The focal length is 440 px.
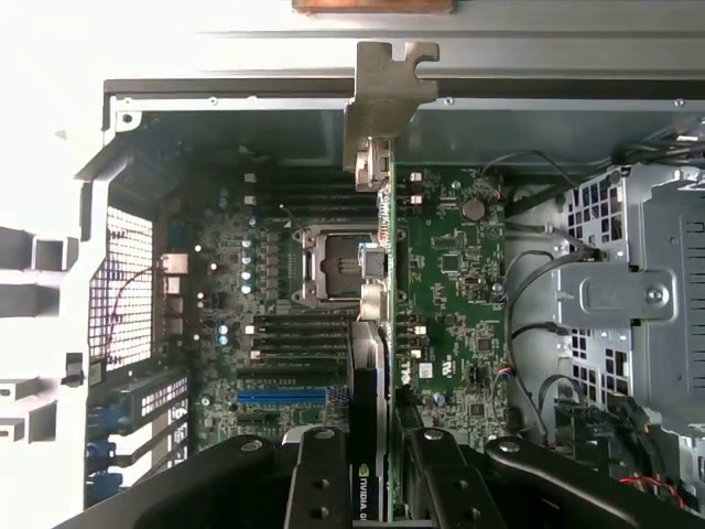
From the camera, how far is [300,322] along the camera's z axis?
1.278ft

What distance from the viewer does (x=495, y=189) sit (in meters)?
0.40

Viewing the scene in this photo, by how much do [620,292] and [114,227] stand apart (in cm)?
36.4

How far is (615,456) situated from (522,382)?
0.09 metres

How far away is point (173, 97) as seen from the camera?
0.25m

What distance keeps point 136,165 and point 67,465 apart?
0.604 ft

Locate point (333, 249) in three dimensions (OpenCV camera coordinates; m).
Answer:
(-0.017, -0.018, 0.393)

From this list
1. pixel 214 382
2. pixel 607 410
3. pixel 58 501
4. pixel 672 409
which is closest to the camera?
pixel 58 501

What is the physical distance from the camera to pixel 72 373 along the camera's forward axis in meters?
0.24

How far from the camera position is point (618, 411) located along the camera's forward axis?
0.31 metres

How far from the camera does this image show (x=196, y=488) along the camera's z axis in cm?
8.3

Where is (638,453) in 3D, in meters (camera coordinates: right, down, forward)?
(0.204, 0.131, 0.305)

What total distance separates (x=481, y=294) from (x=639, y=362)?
12.9 cm

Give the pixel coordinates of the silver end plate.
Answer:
(388,99)

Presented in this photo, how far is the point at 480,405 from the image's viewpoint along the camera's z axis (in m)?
0.39

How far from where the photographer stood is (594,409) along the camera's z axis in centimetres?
30.3

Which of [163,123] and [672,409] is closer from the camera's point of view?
[163,123]

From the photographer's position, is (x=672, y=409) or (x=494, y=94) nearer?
(x=494, y=94)
